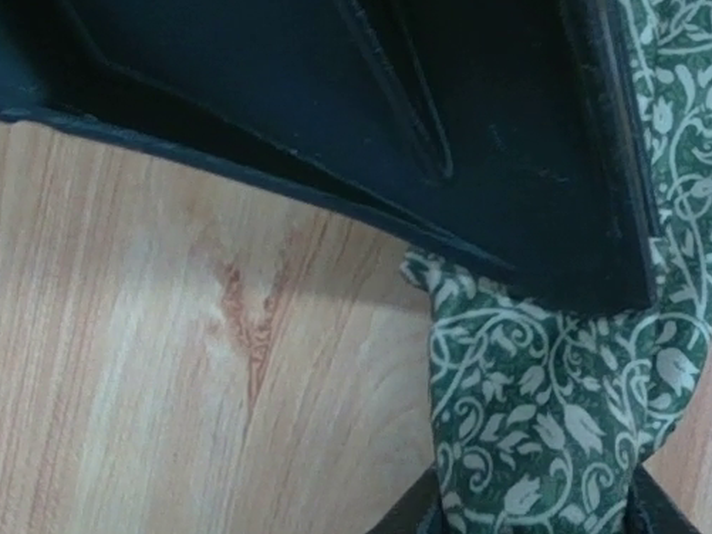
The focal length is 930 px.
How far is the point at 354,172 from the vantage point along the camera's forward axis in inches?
4.57

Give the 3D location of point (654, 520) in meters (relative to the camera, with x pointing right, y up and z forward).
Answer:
(0.036, -0.031, 0.107)

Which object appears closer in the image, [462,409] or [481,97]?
[481,97]

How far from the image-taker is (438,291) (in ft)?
0.457

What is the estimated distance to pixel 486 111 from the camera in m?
0.107

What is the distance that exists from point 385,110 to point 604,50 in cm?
2.6

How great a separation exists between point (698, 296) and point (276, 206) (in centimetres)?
7.3

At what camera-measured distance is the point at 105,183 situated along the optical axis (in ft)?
0.568

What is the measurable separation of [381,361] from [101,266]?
5.2 cm

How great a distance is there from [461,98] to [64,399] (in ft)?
0.321

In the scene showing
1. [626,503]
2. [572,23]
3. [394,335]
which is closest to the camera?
[572,23]

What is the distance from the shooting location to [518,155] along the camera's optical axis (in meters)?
0.110

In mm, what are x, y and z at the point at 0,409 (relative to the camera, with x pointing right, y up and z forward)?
(-60, -25, 173)

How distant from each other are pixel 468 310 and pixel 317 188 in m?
0.033

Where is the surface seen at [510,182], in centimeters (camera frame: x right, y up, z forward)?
(1.9, 1.0, 11.3)

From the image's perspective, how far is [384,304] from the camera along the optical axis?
0.158 metres

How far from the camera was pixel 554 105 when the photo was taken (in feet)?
0.342

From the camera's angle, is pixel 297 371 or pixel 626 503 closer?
pixel 626 503

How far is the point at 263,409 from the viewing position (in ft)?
0.528

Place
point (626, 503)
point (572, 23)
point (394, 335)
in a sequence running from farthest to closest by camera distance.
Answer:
point (394, 335), point (626, 503), point (572, 23)

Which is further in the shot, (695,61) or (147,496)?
(147,496)

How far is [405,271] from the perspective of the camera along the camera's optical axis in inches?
5.98

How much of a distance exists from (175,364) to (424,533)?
0.233ft
